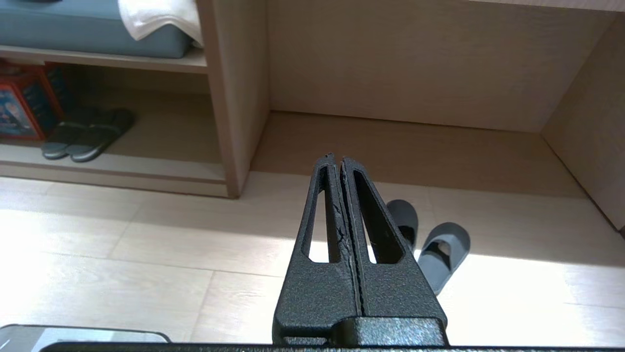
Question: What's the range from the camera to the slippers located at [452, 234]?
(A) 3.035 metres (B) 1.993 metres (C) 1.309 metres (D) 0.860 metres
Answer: D

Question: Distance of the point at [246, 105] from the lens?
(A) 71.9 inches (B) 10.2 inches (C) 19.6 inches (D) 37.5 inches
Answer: D

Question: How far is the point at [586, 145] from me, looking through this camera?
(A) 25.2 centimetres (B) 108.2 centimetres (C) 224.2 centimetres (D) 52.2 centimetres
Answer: B

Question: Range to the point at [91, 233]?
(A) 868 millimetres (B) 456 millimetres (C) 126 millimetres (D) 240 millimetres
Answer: A

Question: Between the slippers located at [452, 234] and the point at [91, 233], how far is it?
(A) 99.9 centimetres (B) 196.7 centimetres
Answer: A

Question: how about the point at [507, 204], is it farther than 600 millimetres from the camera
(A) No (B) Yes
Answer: B

